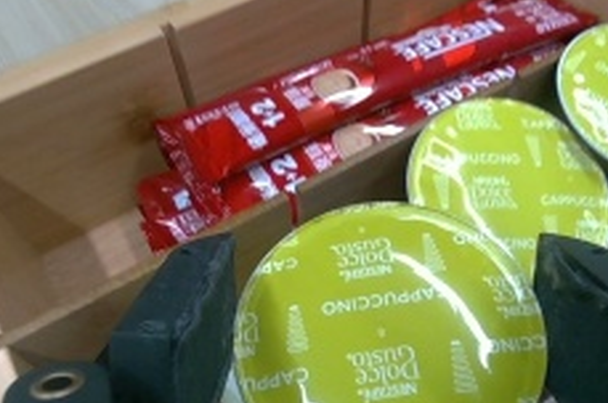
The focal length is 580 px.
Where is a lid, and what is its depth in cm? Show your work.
Location: (391, 345)
Endpoints: (234, 349), (545, 349)
Size in pixels = 545 - 234 = 311 px
Real size ≈ 4.5 cm
Distance from the camera = focal length * real size / size in pixels = 580 * 4.5 / 311 = 8.4 cm
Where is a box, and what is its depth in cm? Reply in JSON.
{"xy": [19, 157], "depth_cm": 16.8}
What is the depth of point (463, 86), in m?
0.18
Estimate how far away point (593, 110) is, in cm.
14.7
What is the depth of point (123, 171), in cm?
19.4
